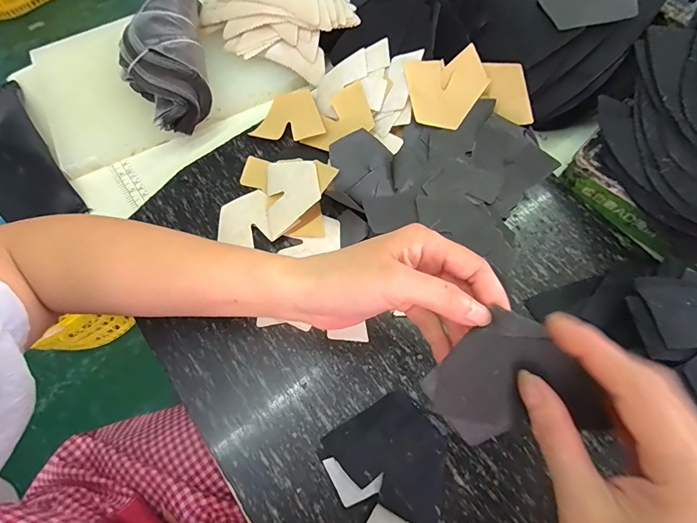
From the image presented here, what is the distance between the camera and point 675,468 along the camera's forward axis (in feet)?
0.499

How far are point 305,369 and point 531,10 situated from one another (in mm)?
381

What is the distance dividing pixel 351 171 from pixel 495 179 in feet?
0.451

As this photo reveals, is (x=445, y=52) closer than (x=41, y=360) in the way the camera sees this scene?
Yes

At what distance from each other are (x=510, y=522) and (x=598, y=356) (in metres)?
0.169

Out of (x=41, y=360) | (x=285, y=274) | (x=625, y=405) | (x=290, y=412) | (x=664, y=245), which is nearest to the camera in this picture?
(x=625, y=405)

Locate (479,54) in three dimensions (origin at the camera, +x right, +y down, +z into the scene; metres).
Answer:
(0.128, -0.205, 0.383)

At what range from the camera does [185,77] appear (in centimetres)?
37.5

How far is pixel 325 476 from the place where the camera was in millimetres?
282

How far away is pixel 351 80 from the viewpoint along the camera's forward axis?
0.395m

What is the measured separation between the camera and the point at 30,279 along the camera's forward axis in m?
0.240

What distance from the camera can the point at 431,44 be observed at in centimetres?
37.0

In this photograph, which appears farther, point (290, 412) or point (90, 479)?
point (90, 479)

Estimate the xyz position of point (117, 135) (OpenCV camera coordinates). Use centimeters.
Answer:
(-24.7, -13.4, 39.1)

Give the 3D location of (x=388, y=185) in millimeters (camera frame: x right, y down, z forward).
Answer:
(36, -71, 354)

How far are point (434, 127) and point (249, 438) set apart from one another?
328mm

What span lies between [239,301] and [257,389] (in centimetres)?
10.3

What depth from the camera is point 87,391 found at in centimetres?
102.1

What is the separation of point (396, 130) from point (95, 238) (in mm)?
284

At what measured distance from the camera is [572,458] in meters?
0.177

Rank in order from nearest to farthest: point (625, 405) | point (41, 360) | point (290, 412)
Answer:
point (625, 405) < point (290, 412) < point (41, 360)

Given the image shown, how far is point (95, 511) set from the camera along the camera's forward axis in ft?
1.168

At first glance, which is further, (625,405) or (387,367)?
(387,367)
